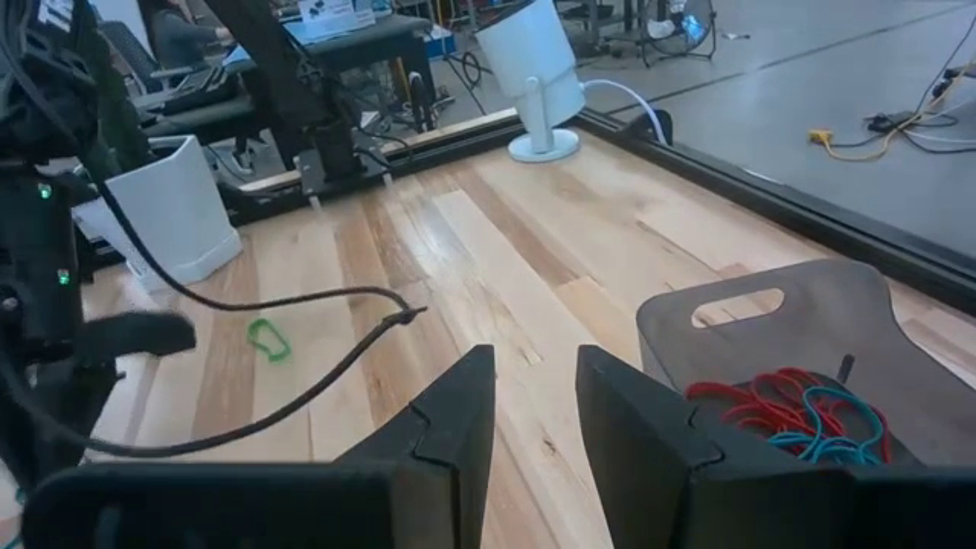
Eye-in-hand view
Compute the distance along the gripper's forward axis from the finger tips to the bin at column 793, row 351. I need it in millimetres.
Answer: 170 millimetres.
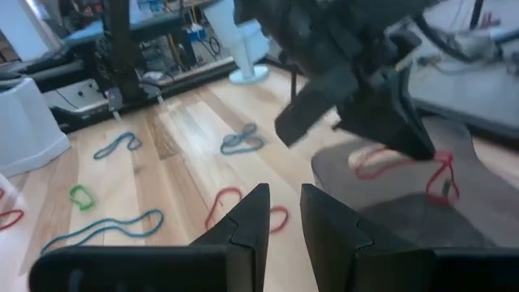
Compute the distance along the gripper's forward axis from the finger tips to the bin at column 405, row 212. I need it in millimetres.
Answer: 124 millimetres.
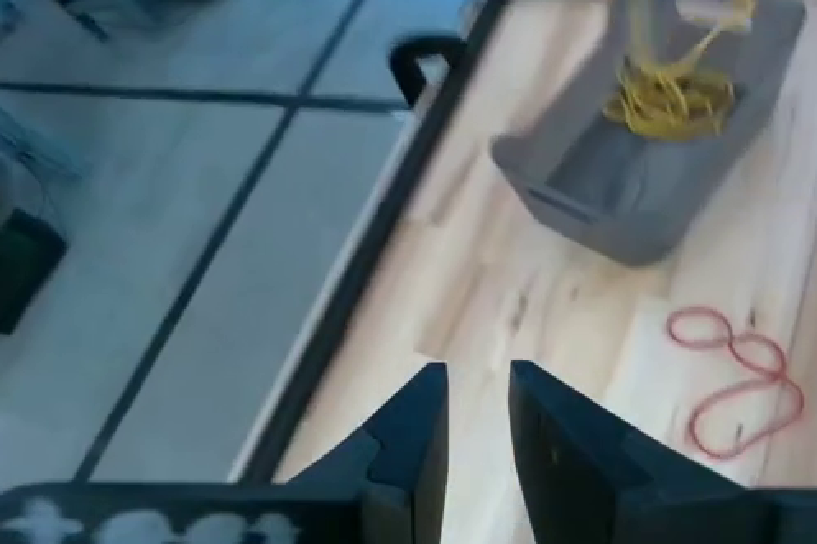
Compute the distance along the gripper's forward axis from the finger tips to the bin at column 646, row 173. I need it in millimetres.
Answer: 334 millimetres.
